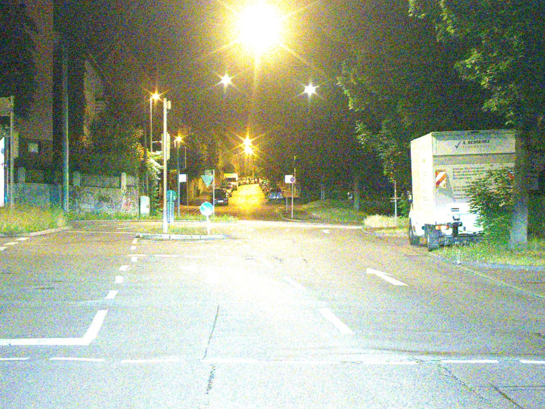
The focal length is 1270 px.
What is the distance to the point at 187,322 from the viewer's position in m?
14.9

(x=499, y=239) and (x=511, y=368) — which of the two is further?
(x=499, y=239)

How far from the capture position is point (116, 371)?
10850 mm

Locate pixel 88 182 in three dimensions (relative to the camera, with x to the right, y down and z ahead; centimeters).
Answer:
(-1009, -122, 6992)

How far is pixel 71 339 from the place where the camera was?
1300cm

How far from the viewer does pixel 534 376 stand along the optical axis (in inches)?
424

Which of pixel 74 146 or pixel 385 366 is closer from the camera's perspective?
pixel 385 366

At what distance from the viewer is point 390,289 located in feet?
66.2

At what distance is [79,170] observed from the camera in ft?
226

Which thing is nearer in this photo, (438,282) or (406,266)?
(438,282)

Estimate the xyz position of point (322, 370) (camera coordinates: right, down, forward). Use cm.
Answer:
(44, 144, 1114)

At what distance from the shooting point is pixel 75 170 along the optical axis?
68615 millimetres

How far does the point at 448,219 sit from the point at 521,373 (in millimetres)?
20794

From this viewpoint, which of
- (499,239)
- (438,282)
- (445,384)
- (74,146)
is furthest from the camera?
(74,146)

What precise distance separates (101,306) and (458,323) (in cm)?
472

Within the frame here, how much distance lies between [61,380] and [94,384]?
38 cm

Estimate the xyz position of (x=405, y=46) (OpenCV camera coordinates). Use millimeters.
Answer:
(4483, -5303, 43063)

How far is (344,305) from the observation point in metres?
17.4

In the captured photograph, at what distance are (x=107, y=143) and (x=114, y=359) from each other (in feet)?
216

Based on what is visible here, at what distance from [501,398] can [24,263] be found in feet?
55.3

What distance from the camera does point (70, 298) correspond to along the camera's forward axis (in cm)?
1795

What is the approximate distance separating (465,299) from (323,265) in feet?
26.9

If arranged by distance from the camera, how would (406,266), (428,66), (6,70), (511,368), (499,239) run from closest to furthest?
(511,368), (406,266), (499,239), (428,66), (6,70)
